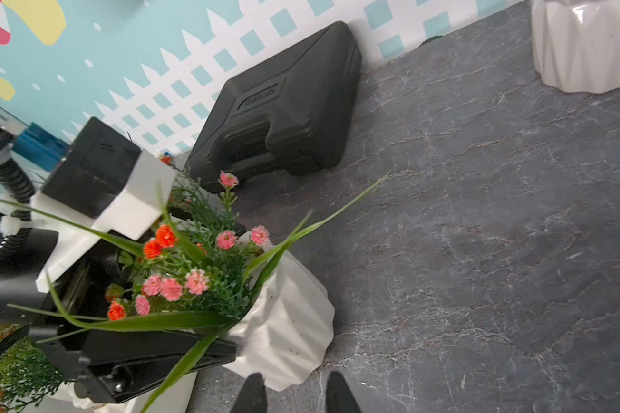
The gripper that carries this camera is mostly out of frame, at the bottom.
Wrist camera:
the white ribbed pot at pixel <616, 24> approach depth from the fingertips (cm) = 17
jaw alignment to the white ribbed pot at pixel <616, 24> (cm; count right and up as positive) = [+20, +10]
